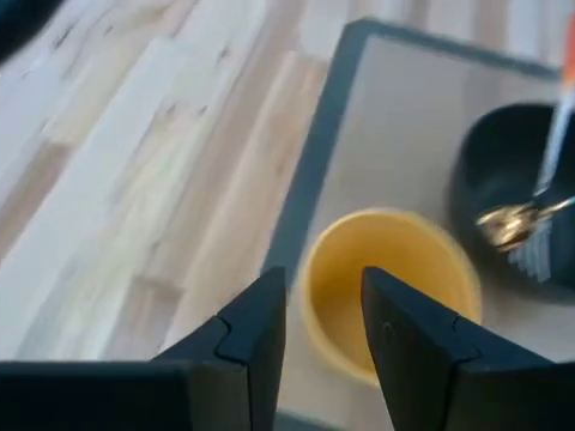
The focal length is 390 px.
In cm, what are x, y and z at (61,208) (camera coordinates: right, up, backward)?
(-17.6, 0.5, -30.2)

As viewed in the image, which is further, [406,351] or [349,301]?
[349,301]

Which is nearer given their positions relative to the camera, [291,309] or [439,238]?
[439,238]

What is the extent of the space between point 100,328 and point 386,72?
347mm

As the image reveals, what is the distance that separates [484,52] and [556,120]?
0.173 meters

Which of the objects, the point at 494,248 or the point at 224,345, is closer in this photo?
the point at 224,345

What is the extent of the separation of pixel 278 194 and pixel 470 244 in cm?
15.0

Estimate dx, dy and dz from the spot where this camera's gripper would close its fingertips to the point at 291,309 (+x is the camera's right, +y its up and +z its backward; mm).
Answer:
(-8, -48, -171)

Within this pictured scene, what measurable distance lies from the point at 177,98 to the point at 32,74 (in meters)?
0.137

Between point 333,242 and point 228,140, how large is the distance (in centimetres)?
17.2

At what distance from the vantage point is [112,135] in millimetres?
336

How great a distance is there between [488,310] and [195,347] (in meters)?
0.287

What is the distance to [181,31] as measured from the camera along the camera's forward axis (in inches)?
15.81

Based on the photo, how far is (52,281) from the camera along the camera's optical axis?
276 mm

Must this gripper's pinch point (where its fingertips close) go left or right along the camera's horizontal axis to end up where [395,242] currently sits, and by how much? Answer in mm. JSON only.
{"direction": "right", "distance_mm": 49}

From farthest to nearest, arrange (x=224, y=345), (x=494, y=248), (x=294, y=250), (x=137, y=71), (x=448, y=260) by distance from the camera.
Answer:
1. (x=137, y=71)
2. (x=294, y=250)
3. (x=494, y=248)
4. (x=448, y=260)
5. (x=224, y=345)

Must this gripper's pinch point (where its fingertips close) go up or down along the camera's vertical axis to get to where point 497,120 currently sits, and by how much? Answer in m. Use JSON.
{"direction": "up", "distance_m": 0.091}

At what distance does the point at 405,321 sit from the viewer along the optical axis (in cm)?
7.6

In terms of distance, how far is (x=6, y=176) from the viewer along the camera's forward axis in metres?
0.311

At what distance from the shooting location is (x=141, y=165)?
325mm

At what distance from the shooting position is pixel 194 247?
0.972ft

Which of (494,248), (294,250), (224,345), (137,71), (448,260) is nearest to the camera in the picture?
(224,345)

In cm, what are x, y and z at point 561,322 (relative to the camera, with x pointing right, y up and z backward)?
(20.9, -8.2, -29.1)

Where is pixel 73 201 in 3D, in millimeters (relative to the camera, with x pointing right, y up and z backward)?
(-168, 11, -306)

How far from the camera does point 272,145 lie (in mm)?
345

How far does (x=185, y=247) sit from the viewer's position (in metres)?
0.296

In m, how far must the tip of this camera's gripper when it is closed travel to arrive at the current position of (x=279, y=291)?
0.025
